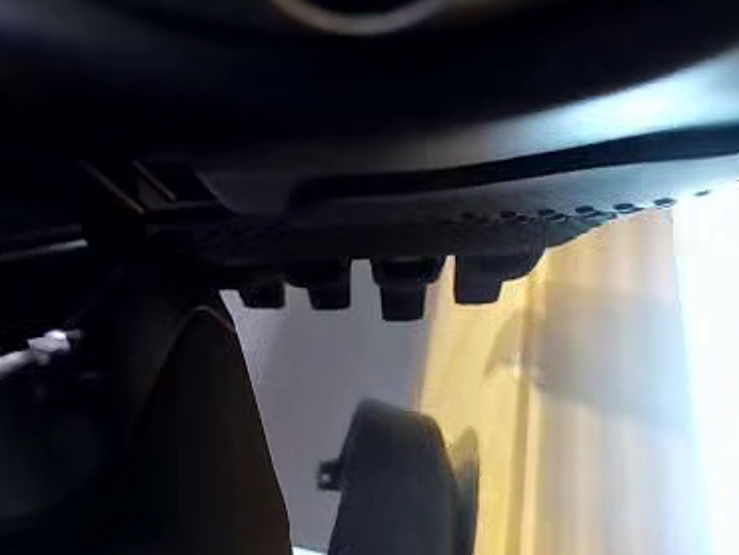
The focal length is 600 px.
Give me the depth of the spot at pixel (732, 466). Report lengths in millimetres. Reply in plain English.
Measured from the camera, the spot at pixel (732, 466) is 155 mm away.

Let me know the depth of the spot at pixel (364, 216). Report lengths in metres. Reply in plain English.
The spot at pixel (364, 216) has a depth from the camera of 0.070 m.

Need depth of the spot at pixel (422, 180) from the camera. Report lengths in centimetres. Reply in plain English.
Along the camera's viewing axis, the spot at pixel (422, 180) is 6.4 cm out.

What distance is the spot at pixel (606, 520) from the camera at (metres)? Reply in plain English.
The camera is separated from the spot at pixel (606, 520) by 0.134 m.

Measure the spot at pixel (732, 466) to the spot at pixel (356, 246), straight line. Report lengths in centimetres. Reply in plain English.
As the crow flies, the spot at pixel (732, 466) to the spot at pixel (356, 246) is 13.1 cm.

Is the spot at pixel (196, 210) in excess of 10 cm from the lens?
No

